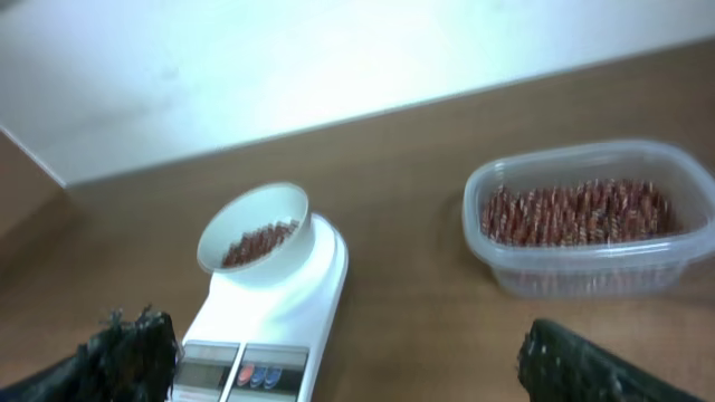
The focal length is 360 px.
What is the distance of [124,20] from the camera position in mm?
635

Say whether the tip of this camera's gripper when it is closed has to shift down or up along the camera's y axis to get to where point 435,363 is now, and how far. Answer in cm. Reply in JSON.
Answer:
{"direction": "down", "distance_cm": 9.3}

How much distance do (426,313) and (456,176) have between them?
193 mm

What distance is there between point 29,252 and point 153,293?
0.438 meters

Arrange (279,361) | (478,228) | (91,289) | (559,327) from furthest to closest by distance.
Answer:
(91,289), (279,361), (478,228), (559,327)

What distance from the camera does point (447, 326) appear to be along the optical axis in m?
0.303

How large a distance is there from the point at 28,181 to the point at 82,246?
0.419 m

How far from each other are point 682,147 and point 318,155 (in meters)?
0.463

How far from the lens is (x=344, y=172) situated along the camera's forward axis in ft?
1.778

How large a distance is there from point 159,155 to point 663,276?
2.925 ft

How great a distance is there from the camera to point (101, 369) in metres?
0.070

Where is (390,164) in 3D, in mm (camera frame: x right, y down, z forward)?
(51, -51, 518)

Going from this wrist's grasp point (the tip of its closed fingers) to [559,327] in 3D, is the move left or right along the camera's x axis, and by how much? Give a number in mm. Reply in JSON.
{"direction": "right", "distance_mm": 48}

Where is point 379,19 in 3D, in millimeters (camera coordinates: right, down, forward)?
(39, -282, 562)

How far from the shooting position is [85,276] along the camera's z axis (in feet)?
1.858

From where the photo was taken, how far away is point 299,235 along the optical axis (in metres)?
0.337

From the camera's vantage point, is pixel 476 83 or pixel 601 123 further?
pixel 476 83

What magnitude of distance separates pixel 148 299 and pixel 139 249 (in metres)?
0.140

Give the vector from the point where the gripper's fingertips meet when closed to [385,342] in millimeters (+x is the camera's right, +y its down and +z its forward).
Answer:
(27, 87, 216)

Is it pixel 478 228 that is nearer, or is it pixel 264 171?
pixel 478 228

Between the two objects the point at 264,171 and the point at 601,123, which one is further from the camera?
the point at 264,171

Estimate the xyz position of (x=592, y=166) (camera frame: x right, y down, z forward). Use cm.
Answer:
(20.1, -2.8, 30.3)

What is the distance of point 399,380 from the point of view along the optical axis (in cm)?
28.3

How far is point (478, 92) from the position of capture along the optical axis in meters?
0.596

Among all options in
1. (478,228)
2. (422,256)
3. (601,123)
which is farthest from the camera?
(601,123)

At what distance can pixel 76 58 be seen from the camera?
70.2 centimetres

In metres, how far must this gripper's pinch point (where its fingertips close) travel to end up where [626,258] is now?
0.214
